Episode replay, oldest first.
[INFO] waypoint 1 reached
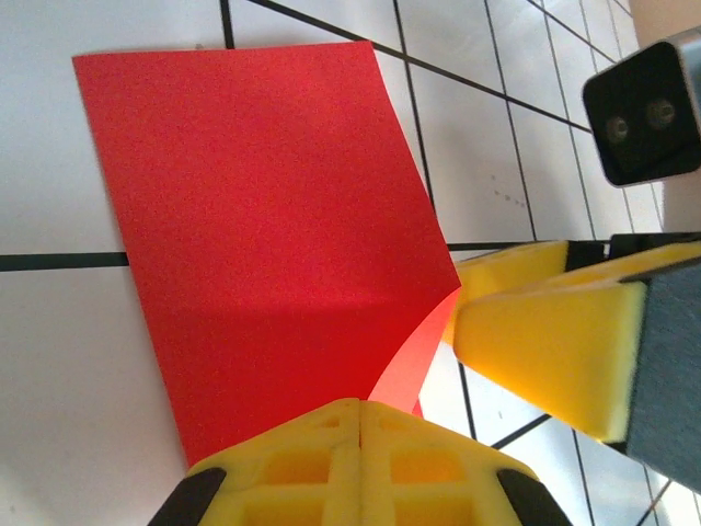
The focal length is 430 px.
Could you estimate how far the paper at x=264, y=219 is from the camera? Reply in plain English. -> Roughly 137 millimeters from the viewpoint.
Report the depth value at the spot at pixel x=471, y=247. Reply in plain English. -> About 228 millimeters from the camera.
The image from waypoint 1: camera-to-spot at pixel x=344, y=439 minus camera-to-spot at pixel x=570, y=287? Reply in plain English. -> Looks like -23 millimeters.
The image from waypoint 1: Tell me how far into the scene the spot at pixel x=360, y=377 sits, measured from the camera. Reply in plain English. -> Maybe 134 millimeters.
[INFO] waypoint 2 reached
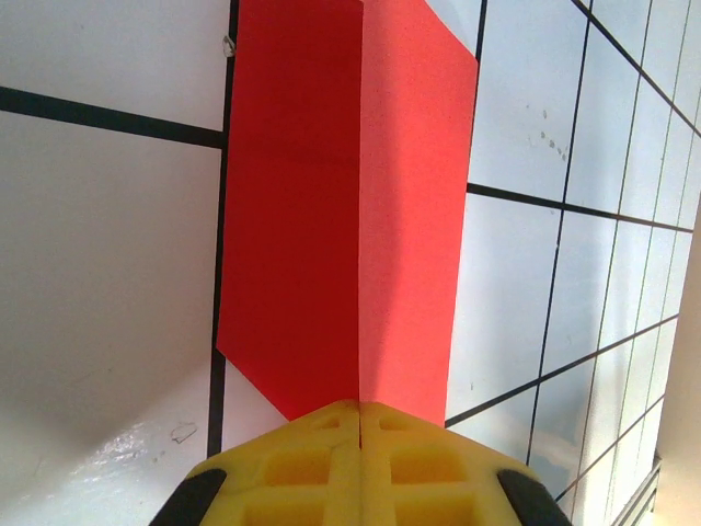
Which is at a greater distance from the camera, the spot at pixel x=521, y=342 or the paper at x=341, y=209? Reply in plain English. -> The spot at pixel x=521, y=342 is further away.
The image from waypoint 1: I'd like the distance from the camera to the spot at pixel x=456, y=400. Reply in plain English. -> Estimated at 198 millimeters.
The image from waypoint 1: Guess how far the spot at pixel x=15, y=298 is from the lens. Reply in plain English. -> Depth: 102 millimeters.
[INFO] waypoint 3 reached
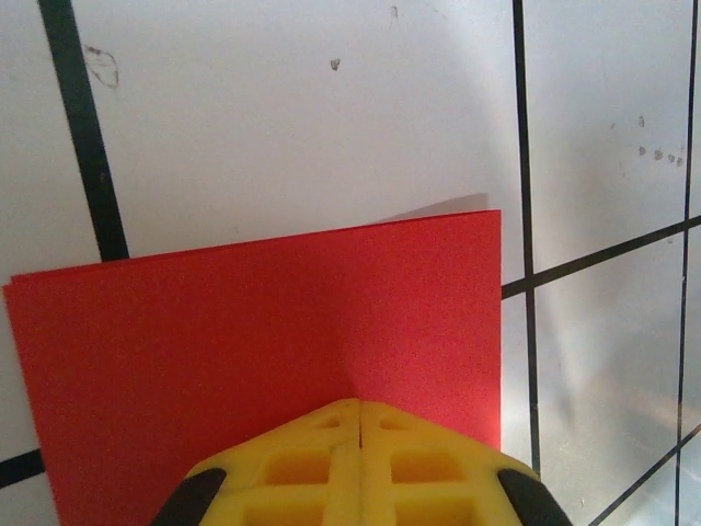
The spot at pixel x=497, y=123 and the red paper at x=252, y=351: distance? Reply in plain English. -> Best guess: 81 millimeters.
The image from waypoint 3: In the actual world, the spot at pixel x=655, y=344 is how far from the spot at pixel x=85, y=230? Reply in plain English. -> It's about 195 millimeters.
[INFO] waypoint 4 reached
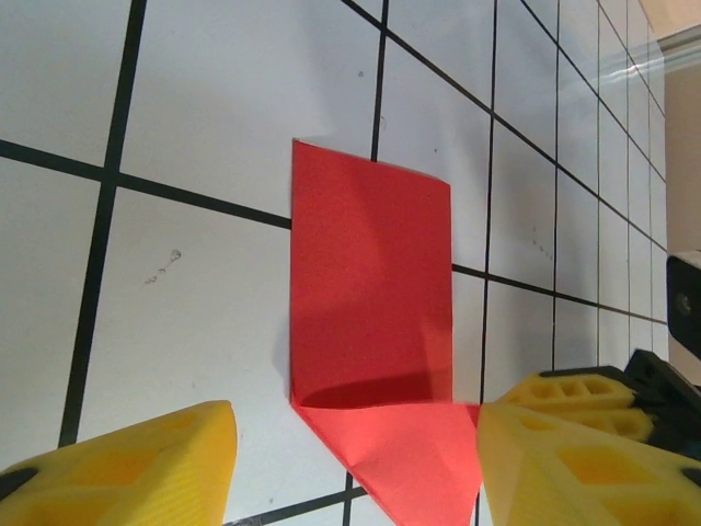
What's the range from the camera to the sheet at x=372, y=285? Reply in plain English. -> Close to 184 millimeters.
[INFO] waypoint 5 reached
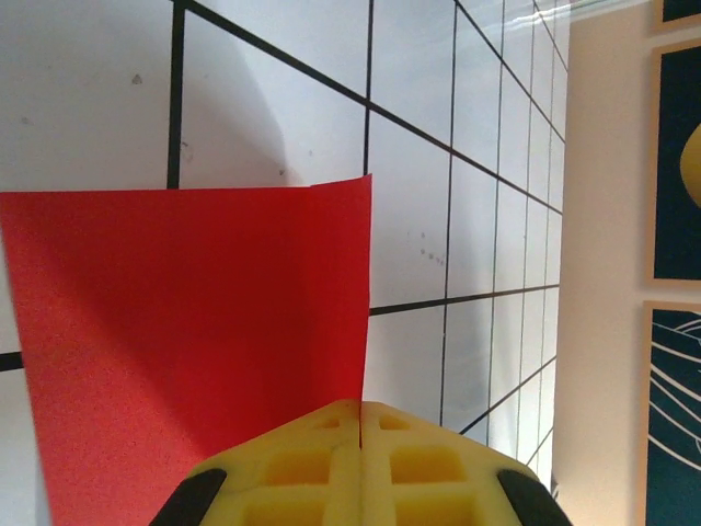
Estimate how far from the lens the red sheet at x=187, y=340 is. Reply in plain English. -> Roughly 131 millimeters from the viewpoint.
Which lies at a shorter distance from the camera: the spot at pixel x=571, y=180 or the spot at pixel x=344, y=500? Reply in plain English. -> The closer one is the spot at pixel x=344, y=500.
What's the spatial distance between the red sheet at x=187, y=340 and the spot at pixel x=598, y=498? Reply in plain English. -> The distance is about 714 millimeters.
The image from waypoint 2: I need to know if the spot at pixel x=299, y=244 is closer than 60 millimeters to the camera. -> No
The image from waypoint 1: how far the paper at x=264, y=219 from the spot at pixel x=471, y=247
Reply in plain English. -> Estimated: 129 millimeters.
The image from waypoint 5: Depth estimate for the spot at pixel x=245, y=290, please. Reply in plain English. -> Somewhere near 147 millimeters.
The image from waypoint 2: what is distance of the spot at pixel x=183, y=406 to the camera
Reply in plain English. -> It's roughly 103 millimeters from the lens.
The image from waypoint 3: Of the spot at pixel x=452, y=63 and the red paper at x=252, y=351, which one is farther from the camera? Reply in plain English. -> The farther one is the spot at pixel x=452, y=63.
